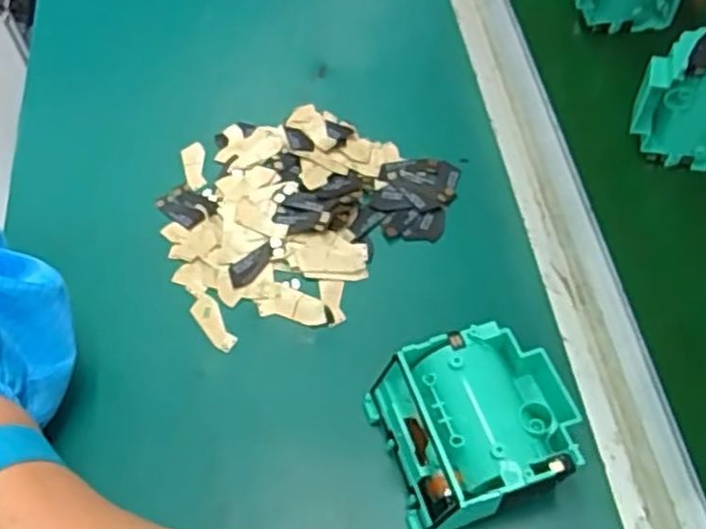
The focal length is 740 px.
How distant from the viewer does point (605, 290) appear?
392 mm

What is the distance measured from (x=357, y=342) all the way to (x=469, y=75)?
8.21 inches

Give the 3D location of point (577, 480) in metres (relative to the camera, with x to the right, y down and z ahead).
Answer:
(0.101, 0.097, 0.341)

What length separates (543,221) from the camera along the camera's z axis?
42.0cm

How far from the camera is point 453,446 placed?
0.314 metres

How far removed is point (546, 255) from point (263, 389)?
168 millimetres

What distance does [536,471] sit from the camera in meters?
0.306

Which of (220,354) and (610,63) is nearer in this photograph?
(220,354)

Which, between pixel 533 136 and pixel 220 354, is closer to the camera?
pixel 220 354

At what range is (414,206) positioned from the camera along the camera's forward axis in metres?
0.427

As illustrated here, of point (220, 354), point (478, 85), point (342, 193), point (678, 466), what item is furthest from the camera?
point (478, 85)

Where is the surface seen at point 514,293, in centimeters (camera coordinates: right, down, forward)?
(8.4, 1.5, 39.2)

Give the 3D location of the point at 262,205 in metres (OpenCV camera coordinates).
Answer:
(-0.052, -0.034, 0.425)

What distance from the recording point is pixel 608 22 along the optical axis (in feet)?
1.645

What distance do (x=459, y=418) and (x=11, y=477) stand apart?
17.8 cm

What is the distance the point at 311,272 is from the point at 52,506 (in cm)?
18.9

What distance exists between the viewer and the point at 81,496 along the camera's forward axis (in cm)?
26.7

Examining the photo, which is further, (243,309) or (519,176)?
(519,176)

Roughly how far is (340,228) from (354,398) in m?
0.100

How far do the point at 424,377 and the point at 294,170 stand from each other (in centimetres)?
16.9

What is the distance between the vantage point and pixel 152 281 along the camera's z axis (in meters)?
0.412

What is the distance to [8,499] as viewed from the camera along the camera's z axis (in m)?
0.254

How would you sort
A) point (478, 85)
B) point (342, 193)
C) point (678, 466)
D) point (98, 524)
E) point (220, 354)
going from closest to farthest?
point (98, 524), point (678, 466), point (220, 354), point (342, 193), point (478, 85)
